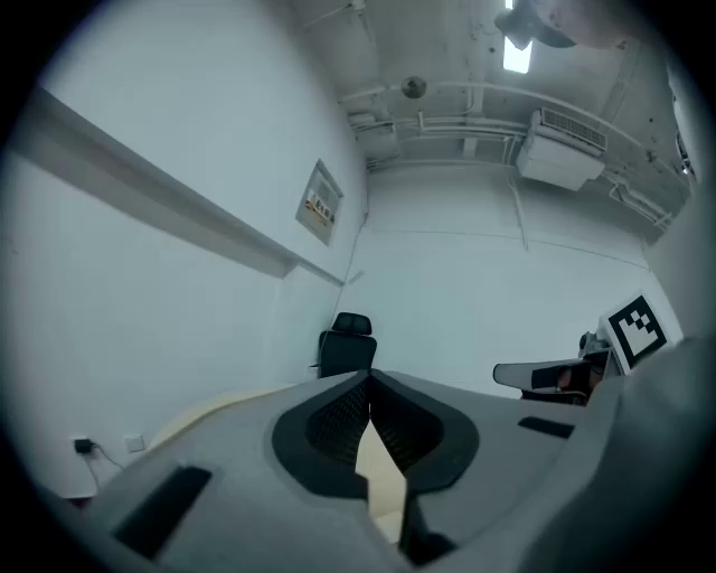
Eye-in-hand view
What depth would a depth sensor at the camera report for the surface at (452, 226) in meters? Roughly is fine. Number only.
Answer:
1.6
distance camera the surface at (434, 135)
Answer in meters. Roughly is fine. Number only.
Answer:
1.5
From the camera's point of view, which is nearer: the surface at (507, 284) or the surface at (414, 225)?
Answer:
surface at (507, 284)
